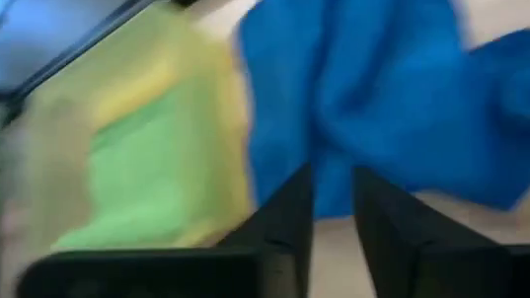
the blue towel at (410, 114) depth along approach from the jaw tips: 7.6 cm
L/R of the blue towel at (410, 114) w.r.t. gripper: Right
